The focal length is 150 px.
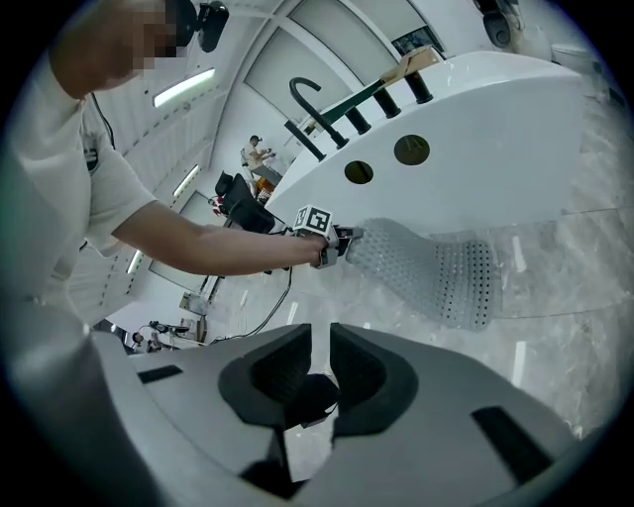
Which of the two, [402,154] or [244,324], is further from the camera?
[244,324]

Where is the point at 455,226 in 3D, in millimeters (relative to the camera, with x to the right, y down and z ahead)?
(598, -117, 525)

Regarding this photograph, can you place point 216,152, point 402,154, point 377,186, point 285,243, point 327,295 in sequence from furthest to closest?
point 216,152 > point 327,295 > point 377,186 > point 402,154 > point 285,243

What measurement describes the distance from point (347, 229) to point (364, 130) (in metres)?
0.312

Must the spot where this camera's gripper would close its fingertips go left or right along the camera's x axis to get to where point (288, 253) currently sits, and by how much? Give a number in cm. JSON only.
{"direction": "left", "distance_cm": 6.5}

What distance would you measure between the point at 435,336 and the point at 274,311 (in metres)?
1.234

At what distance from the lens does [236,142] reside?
11.664 feet

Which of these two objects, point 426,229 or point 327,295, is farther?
point 327,295

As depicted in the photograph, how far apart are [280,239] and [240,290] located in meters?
2.502

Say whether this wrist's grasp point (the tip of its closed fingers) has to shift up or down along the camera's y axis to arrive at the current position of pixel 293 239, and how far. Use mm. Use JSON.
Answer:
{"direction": "up", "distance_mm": 86}

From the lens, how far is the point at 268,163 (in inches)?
135.18

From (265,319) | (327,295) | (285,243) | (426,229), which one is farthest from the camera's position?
(265,319)

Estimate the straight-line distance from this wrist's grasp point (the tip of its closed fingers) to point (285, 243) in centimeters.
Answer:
25.7

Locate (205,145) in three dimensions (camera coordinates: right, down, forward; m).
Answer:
(-3.546, -3.335, 3.355)

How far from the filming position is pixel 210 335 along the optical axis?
106.99 inches

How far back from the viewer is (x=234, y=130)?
3.207 metres

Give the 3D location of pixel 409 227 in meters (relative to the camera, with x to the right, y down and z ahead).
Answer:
(0.437, -0.124, 0.662)

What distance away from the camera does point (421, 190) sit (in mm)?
462

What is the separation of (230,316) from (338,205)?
2.536 meters

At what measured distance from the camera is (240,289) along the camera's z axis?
7.805ft

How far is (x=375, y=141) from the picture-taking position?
0.373 metres

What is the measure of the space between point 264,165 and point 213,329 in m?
4.085

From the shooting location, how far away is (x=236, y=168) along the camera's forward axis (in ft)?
14.961

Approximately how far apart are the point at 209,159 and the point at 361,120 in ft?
21.711

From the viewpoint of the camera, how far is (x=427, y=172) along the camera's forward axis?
0.392 m

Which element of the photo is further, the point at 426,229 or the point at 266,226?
the point at 266,226

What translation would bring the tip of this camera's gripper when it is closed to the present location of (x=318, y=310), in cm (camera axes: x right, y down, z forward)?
(-0.4, 32.6, 83.5)
